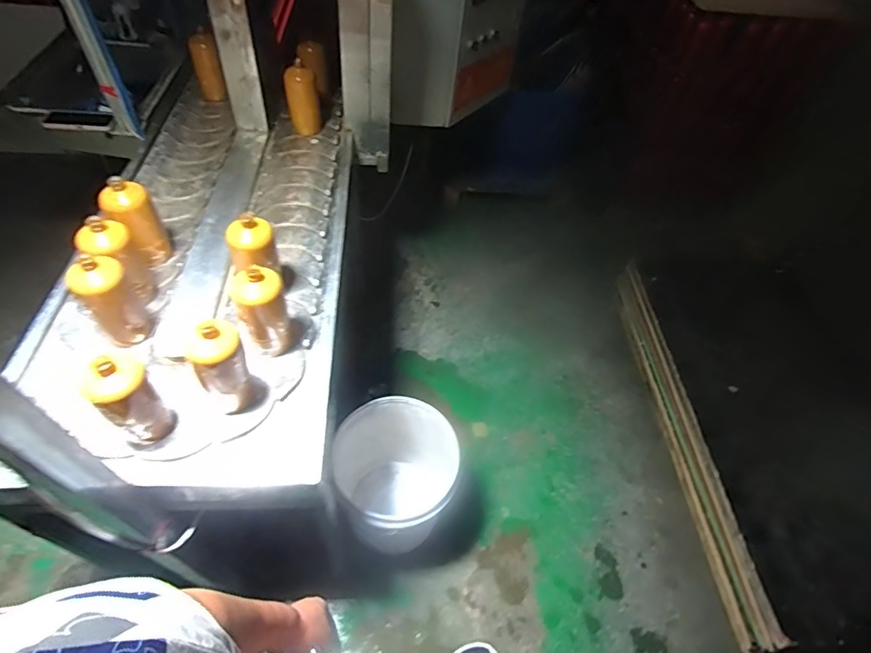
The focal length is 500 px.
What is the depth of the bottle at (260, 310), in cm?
88.2
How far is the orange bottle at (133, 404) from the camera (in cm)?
75.0
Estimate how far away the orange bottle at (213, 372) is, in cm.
80.0
